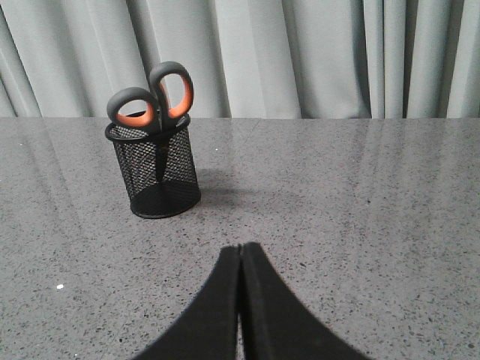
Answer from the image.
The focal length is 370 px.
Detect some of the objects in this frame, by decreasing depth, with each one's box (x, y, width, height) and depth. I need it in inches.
- white curtain: [0, 0, 480, 118]; 24.1 in
- black mesh pen holder: [105, 115, 95, 103]; 15.0 in
- black and orange scissors: [106, 62, 88, 73]; 13.5 in

